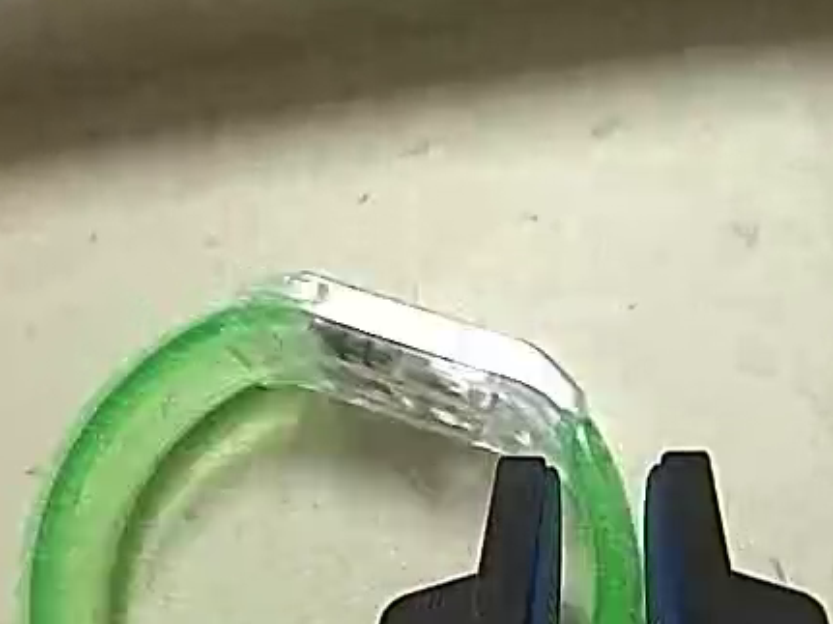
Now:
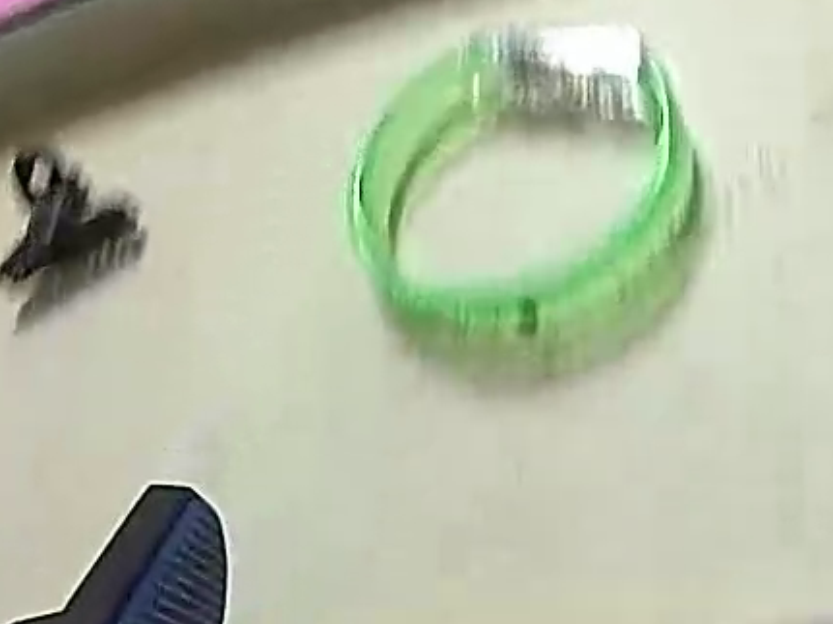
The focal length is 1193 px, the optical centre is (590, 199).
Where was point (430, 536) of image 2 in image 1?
out of view
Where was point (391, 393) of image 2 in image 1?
out of view
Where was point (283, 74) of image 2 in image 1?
out of view
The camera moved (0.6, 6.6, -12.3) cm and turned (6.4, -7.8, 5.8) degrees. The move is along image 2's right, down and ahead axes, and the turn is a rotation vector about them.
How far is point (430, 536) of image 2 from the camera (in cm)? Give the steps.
Match in image 1: out of view, so can't triangulate
Depth by eye ~ 21.7 cm
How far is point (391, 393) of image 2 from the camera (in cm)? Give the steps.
Match in image 1: out of view, so can't triangulate
Depth by eye ~ 23.9 cm
